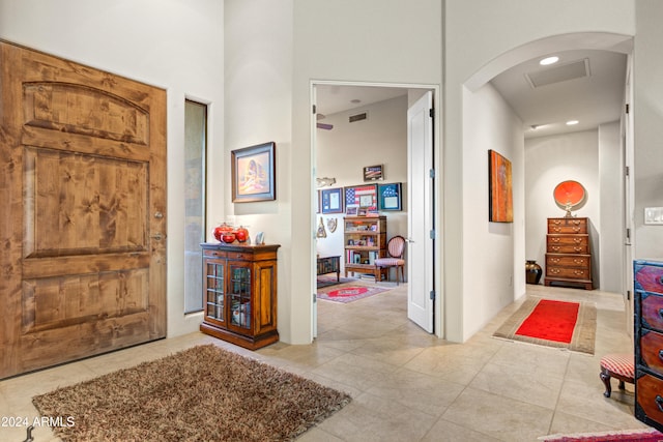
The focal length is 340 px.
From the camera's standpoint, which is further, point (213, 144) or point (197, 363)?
point (213, 144)

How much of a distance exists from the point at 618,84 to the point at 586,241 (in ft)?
9.85

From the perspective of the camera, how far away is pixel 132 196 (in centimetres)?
333

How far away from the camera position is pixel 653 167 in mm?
2414

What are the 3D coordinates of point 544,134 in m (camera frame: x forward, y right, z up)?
(6.84, 4.23, 1.73)

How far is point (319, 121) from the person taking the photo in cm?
842

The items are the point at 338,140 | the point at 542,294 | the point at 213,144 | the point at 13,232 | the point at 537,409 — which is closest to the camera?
the point at 537,409

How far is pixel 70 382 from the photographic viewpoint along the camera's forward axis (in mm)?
2564

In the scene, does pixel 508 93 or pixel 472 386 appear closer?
pixel 472 386

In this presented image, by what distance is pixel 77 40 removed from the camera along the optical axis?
9.83ft

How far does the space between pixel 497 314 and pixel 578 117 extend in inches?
145

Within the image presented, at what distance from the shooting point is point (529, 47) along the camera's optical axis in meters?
2.97

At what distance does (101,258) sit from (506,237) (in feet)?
16.2

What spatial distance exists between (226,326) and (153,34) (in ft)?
10.0

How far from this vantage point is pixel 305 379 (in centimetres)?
256

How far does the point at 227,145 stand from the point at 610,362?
4.07 meters

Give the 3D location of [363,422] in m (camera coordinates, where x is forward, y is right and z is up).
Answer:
(2.03, 0.19, -1.19)

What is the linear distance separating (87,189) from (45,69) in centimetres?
101

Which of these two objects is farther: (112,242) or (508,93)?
(508,93)

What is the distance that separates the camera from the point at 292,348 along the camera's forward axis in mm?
3266

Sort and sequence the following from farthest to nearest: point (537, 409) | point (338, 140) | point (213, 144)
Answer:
point (338, 140)
point (213, 144)
point (537, 409)

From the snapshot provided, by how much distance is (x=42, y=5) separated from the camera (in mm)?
2820

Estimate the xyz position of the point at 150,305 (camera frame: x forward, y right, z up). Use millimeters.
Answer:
(3441, -1806, -849)
